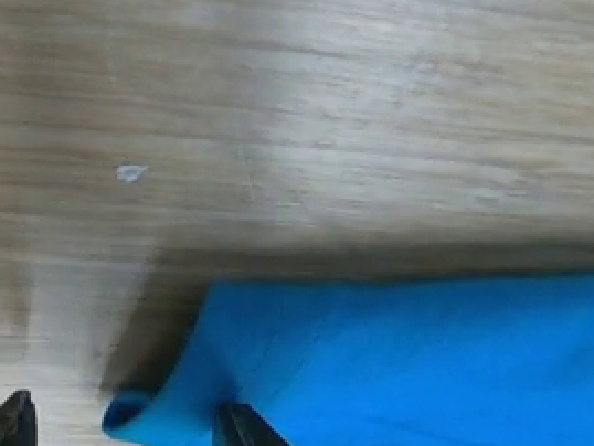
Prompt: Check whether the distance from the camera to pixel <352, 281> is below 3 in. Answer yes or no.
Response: No

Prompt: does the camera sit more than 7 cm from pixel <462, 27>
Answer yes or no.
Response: Yes

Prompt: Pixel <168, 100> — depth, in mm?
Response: Approximately 132 mm.

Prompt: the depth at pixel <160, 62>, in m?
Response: Maybe 0.128 m.

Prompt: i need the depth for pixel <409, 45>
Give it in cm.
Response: The camera is 13.8 cm from pixel <409, 45>.

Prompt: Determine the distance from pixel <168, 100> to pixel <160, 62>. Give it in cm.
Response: About 0.6 cm apart.

